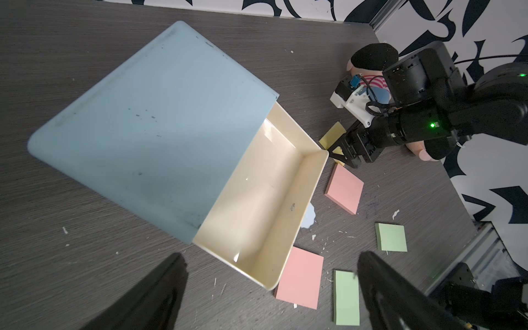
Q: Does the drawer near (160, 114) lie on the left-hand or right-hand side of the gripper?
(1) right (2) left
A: (2) left
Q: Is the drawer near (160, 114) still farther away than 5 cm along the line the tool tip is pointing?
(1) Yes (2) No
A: (1) Yes
